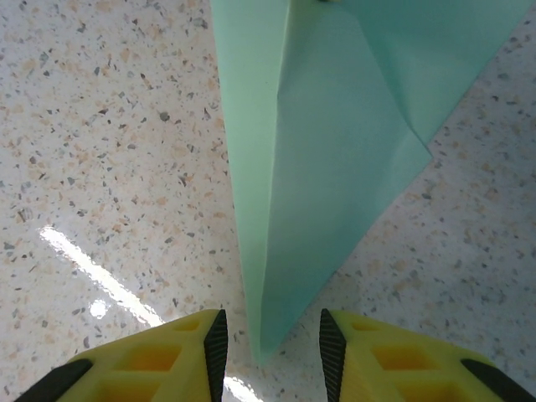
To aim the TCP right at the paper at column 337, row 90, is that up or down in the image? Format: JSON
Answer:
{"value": "up"}
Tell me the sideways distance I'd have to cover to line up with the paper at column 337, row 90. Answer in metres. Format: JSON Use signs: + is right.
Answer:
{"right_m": 0.023}
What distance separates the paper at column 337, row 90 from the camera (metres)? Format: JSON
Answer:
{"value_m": 0.117}
